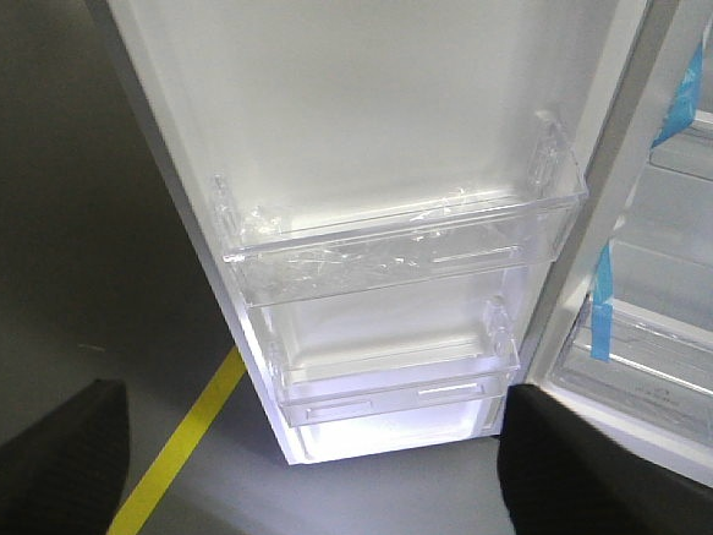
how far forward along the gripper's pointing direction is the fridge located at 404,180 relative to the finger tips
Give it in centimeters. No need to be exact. Approx. 41 centimeters
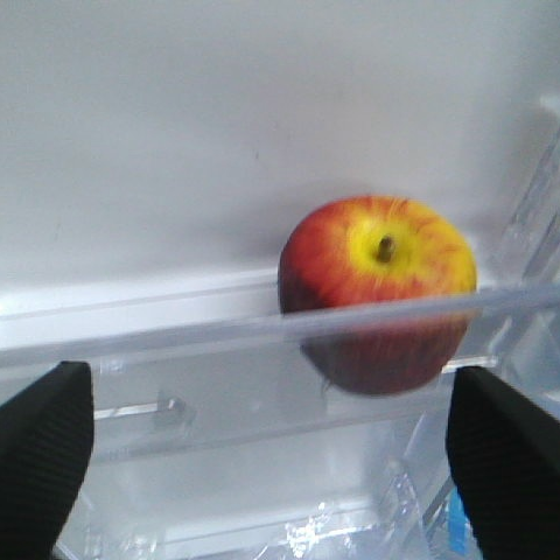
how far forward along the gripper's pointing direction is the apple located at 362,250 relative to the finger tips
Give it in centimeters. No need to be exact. Approx. 9 centimeters
